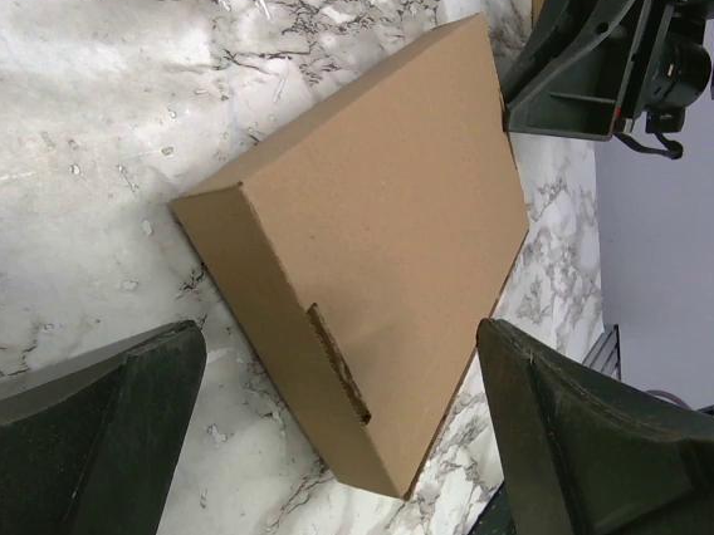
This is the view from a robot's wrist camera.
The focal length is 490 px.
<question>In this picture, how far from the camera is point (317, 335)?
[A] 0.45 m
[B] 0.14 m
[C] 0.31 m
[D] 0.21 m</question>
<answer>[B]</answer>
<question>In this picture, how far from the camera is point (536, 363)?
[A] 0.10 m
[B] 0.22 m</question>
<answer>[A]</answer>
<question>In this picture, how far from the camera is point (480, 106)?
[A] 0.49 m
[B] 0.25 m</question>
<answer>[B]</answer>
<question>In this picture, how far from the camera is point (37, 82)?
[A] 0.19 m
[B] 0.12 m</question>
<answer>[B]</answer>
<question>In this picture, how far from the camera is point (236, 433)?
[A] 0.17 m
[B] 0.12 m</question>
<answer>[A]</answer>
